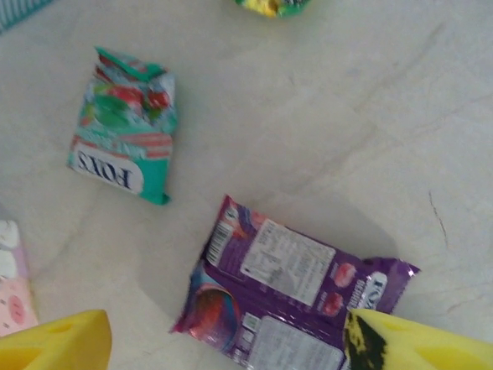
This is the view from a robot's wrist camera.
- Hit the teal snack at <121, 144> sideways toward the nearest side edge of the frame. Which way is that, left or right?
[A] left
[B] right
- A
- Once the picture is given a quarter turn to the right, is the teal snack positioned higher or lower than the purple snack packet at <272, 291>?
[A] higher
[B] lower
- A
- Which of the teal snack or the purple snack packet at <272, 291> survives longer if the picture is cropped upward from its bottom?
[A] the teal snack
[B] the purple snack packet
- A
